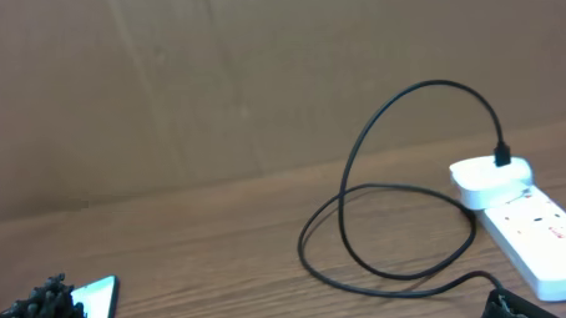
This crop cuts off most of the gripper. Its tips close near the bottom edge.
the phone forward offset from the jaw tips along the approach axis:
28.6 centimeters.
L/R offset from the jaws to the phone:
Left 22.1 centimeters.
